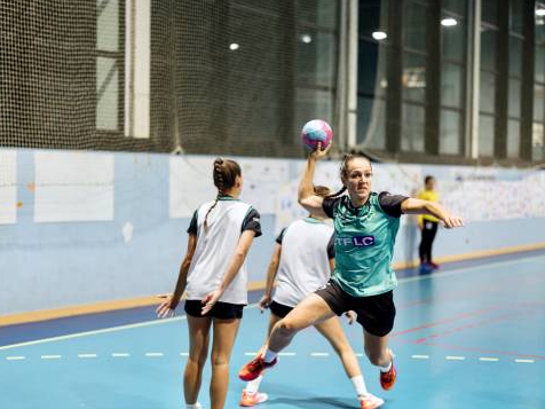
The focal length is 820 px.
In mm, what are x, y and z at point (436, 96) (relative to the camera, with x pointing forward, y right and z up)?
(17895, 3591, 2352)

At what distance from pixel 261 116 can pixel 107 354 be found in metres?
6.44

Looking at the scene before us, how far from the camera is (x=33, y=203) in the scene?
931 cm

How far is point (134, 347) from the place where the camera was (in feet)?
25.6

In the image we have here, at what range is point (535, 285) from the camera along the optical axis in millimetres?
12878

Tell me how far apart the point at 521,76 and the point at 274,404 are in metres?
18.0

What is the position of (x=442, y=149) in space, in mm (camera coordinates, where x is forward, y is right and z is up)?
(19013, 3950, 1277)

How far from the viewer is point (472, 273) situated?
1461 cm

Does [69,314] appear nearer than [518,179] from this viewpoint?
Yes

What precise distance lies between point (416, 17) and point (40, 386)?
45.0 feet

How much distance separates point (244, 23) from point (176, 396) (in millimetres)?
7942

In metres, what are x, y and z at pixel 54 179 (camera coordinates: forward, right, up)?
(9.51, -2.55, 0.29)

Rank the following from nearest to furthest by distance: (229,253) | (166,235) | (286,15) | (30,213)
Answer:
(229,253) < (30,213) < (166,235) < (286,15)

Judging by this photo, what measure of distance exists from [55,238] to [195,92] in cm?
326

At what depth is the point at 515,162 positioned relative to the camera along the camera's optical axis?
20630 millimetres

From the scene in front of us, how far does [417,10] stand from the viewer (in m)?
17.8

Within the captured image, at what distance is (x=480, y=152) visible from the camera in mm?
20230

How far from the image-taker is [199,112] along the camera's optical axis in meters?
11.7

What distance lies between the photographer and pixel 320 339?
8219 millimetres

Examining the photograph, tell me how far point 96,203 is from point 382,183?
267 inches

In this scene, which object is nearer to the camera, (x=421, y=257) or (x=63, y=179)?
(x=63, y=179)

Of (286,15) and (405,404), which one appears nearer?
(405,404)

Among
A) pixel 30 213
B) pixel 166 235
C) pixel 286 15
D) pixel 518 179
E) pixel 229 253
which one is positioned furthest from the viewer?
pixel 518 179
